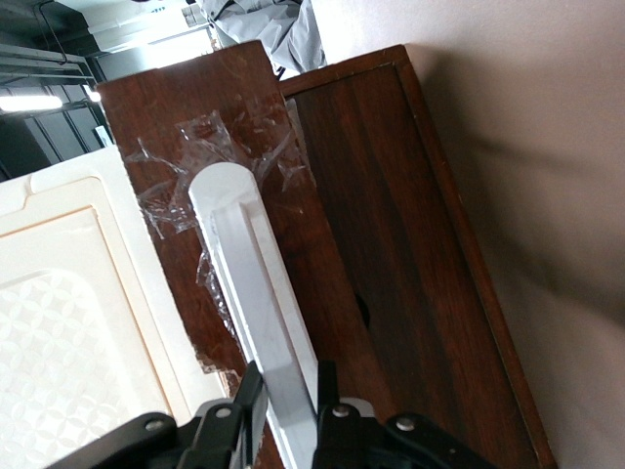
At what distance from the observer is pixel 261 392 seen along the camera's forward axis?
0.466 ft

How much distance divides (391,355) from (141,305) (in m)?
0.181

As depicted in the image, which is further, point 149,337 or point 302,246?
point 149,337

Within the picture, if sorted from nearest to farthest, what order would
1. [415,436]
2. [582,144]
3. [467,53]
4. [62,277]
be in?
[415,436] < [582,144] < [467,53] < [62,277]

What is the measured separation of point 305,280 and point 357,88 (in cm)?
16.4

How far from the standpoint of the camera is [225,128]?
0.556ft

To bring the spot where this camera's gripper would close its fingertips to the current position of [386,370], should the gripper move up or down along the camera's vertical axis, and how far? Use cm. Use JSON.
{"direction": "down", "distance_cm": 4.2}

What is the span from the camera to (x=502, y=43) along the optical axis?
183mm

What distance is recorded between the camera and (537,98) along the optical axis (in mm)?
174

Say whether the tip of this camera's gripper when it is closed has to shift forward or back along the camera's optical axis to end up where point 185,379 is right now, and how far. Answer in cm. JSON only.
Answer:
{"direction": "forward", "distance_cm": 10.2}

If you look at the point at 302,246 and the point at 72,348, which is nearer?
the point at 302,246

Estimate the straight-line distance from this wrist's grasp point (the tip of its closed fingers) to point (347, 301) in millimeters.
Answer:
39

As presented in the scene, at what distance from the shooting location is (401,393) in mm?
276

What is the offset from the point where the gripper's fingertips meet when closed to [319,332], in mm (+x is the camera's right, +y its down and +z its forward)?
(14, -9, 14)

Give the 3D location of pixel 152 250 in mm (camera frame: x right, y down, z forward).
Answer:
(-113, 7, 262)

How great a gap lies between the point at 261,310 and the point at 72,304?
19.0 cm

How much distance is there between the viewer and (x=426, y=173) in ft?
0.904

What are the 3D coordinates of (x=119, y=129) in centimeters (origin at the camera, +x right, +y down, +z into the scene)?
(-8.7, -4.9, 16.7)

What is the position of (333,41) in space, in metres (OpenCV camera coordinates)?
(0.022, -0.235, 0.447)

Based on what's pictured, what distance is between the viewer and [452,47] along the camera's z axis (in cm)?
22.3

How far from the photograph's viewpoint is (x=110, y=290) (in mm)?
261

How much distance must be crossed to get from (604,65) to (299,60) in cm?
98.9

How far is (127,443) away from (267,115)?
0.135 meters

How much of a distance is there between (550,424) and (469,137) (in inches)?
8.54

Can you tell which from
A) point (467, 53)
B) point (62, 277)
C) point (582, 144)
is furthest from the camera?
point (62, 277)

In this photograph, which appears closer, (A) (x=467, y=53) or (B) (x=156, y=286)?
(A) (x=467, y=53)

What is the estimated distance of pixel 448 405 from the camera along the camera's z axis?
0.279m
